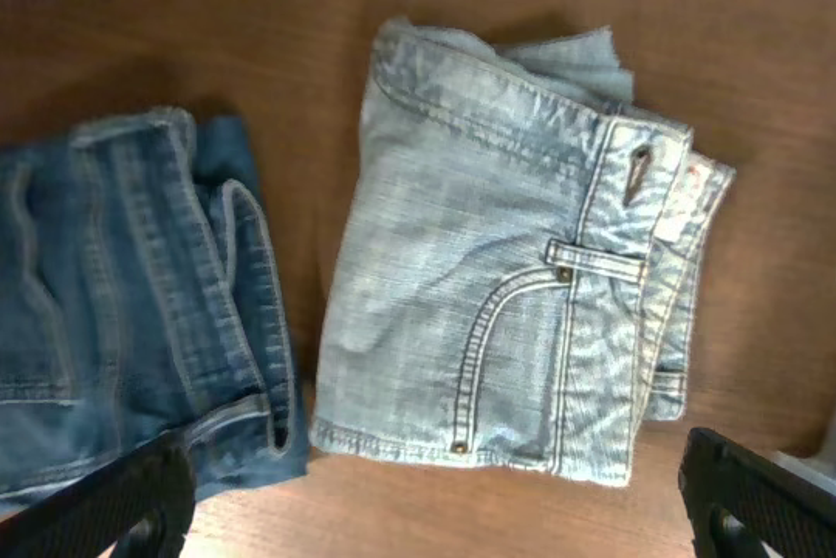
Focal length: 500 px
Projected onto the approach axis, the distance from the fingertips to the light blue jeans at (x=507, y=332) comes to 0.165 m.
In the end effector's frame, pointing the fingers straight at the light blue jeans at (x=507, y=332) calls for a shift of 0.036 m to the right and 0.075 m down.
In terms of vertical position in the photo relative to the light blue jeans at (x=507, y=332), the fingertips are further down.
